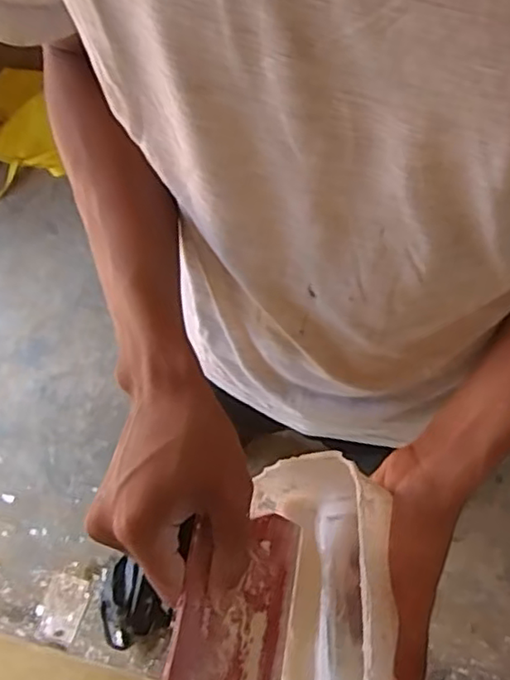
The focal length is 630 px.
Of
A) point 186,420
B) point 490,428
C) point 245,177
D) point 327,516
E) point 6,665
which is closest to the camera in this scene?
point 245,177

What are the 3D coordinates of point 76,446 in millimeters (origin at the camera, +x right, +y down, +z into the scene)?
(-377, 225, 1403)

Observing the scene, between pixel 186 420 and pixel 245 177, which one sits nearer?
pixel 245 177

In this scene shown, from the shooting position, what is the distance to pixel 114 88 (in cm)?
30.4

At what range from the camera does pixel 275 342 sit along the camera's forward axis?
437mm

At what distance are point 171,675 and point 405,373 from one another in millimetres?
226

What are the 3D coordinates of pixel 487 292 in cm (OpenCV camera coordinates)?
(13.7, -2.8, 35.9)

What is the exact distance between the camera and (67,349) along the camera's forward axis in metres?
1.525

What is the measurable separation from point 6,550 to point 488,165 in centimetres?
140.3

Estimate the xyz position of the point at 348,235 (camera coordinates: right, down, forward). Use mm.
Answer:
(50, -55, 329)

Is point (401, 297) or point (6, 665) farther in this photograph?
point (6, 665)

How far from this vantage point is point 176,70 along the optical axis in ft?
0.850

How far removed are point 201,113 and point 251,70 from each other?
3.6 centimetres

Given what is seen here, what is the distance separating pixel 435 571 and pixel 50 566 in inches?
46.60

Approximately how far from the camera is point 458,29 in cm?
20.0

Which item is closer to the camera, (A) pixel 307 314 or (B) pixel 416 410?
(A) pixel 307 314

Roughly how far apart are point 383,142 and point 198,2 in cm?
9.1

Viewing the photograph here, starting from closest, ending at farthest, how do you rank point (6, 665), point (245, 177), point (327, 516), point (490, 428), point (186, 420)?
point (245, 177) < point (186, 420) < point (490, 428) < point (327, 516) < point (6, 665)

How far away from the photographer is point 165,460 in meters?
0.332

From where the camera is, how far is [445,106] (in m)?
0.231

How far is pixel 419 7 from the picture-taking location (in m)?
0.198

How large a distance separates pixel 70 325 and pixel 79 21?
132.4 centimetres

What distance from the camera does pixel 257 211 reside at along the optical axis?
330 millimetres
